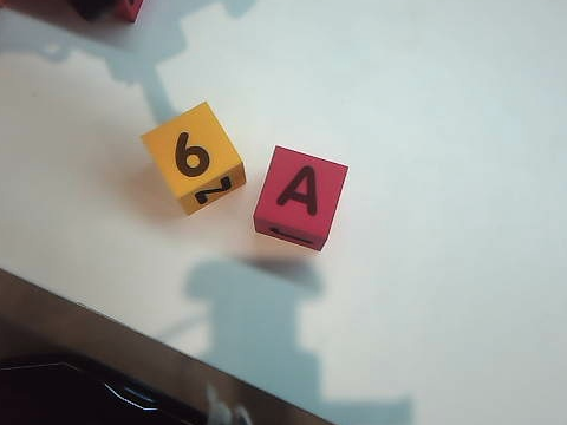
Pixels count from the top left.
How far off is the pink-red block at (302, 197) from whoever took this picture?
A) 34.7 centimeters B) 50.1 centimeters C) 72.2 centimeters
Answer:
A
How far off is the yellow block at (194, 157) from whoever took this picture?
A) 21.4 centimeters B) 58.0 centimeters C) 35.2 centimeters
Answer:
C
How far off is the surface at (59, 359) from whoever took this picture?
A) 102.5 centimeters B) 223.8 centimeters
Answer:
A
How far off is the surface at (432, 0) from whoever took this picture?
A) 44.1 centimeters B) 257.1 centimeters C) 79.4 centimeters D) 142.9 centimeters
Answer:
A
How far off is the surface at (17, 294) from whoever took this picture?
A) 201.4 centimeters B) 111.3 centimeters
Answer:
B
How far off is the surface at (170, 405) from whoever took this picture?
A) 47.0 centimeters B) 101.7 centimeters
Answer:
B
